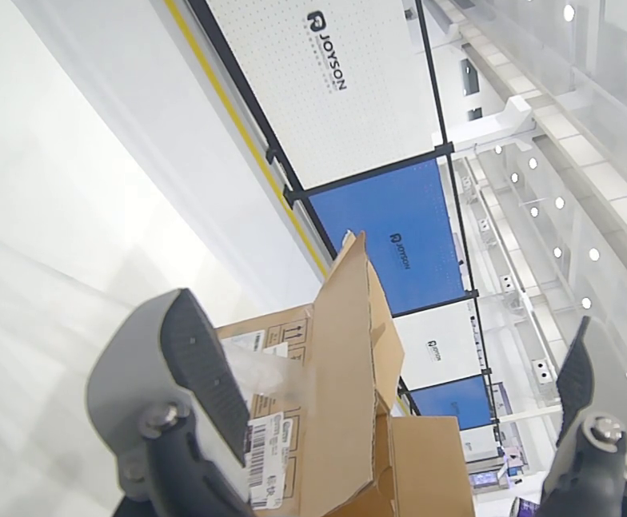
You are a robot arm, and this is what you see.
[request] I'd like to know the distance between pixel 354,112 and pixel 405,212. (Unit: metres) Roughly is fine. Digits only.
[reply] 0.8
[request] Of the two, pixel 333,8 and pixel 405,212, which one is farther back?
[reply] pixel 405,212
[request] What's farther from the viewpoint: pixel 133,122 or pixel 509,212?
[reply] pixel 509,212
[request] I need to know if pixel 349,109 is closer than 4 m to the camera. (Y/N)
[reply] Y.
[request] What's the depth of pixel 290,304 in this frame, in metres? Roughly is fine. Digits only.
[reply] 2.4
